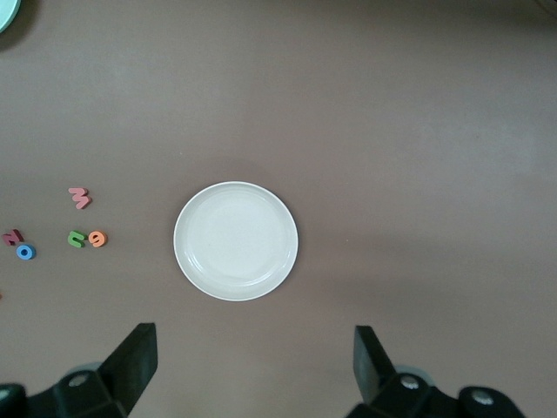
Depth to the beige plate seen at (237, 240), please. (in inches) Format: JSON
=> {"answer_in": 22.1}
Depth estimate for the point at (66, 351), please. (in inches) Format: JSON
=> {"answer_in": 23.5}
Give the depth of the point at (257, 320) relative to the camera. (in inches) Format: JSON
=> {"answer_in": 23.2}
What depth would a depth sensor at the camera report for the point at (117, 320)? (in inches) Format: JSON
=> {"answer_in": 23.1}
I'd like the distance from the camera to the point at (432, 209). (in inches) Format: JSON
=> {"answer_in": 22.0}
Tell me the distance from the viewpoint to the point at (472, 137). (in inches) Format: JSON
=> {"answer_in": 21.3}
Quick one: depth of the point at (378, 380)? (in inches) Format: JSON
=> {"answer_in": 4.5}
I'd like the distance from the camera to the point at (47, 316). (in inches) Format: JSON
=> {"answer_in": 23.0}
